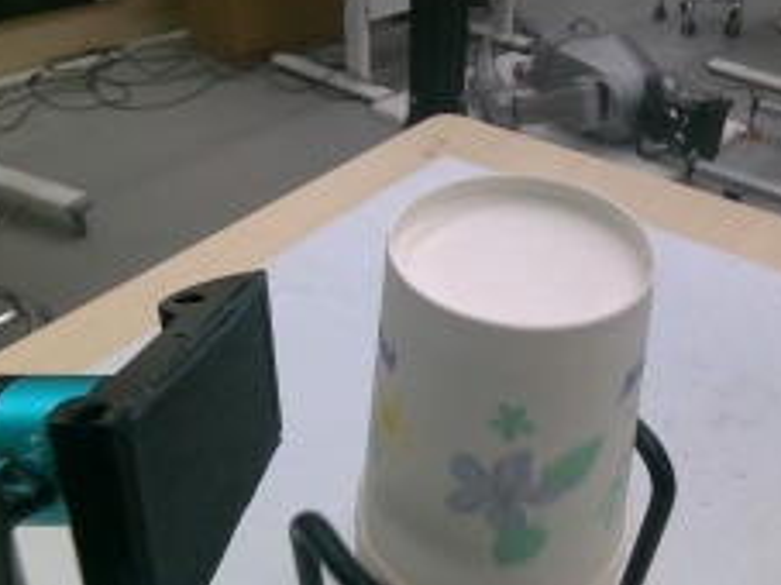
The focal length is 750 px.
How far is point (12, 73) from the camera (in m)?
2.216
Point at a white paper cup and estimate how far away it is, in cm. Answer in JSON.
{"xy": [517, 270], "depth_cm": 15.5}
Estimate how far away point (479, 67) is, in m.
2.417
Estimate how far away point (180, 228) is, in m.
1.641
